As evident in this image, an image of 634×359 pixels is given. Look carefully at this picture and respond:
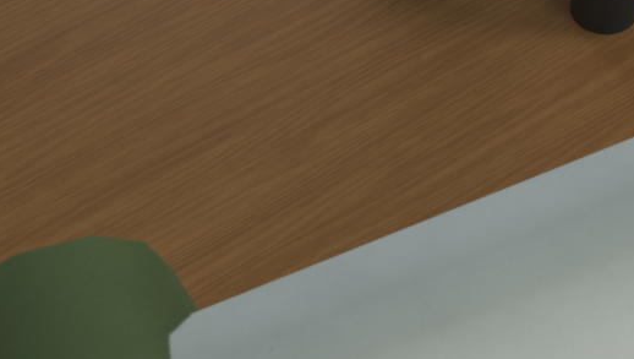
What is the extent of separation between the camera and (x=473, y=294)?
24.8 centimetres

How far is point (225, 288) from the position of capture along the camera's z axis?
2.653 ft

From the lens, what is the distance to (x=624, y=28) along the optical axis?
2.925 feet

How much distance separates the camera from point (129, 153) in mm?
877

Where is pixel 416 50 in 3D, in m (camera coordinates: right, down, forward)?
(0.078, -0.100, 0.907)

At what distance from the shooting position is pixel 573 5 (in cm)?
89.5

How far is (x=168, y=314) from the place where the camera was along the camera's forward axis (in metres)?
0.266

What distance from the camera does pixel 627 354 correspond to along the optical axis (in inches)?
9.71

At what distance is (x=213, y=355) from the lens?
0.250 m

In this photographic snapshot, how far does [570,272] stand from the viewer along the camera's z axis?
0.810 ft
